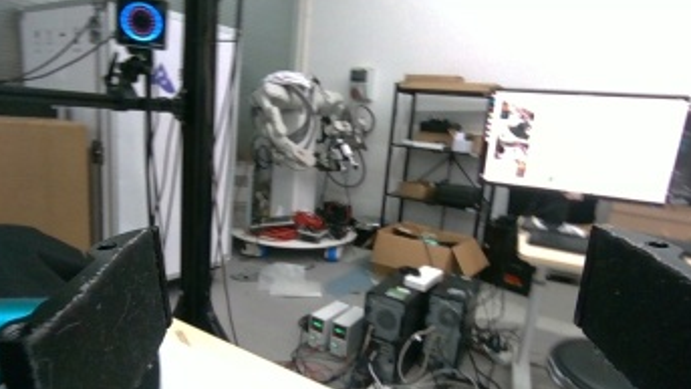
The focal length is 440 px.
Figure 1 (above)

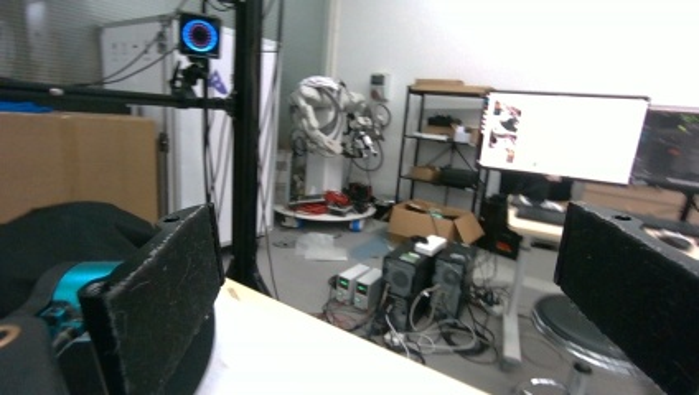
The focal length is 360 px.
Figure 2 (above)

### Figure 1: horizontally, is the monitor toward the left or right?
right

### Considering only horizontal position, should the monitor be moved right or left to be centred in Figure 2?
left

